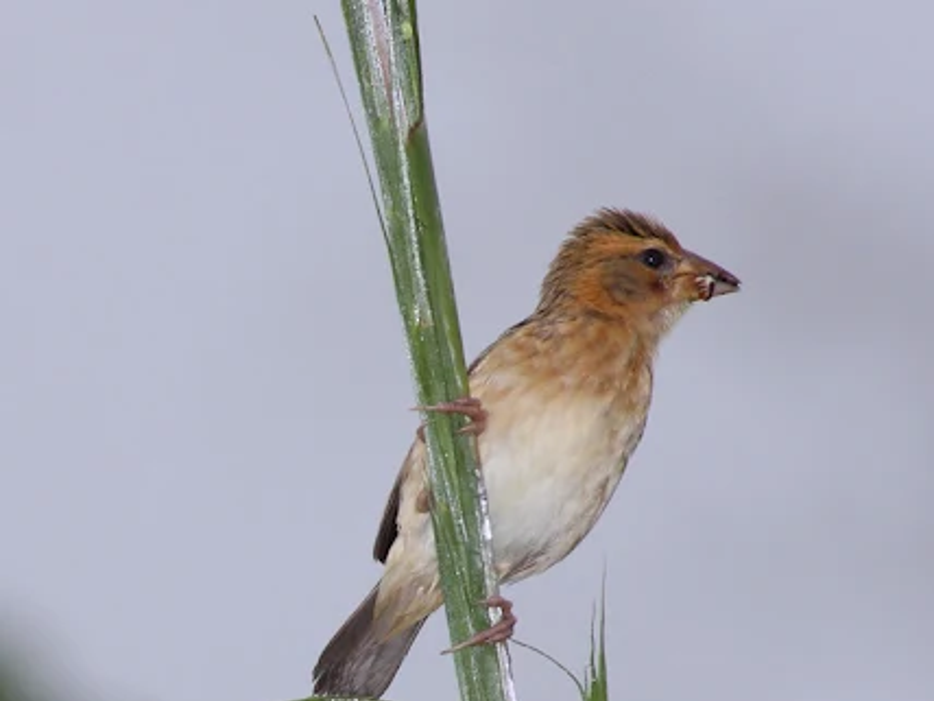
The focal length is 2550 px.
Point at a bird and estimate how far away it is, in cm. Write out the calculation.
Location: (535, 431)
Edge pixels: (348, 693), (671, 234)
Span in pixels = sqrt((671 - 348)^2 + (693 - 234)^2) = 561 px
Physical span ≈ 12.5 cm
Depth = focal length * physical span / span in pixels = 2550 * 12.5 / 561 = 56.8 cm
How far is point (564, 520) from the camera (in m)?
0.565
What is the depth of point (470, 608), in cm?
35.0
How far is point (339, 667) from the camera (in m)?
0.572
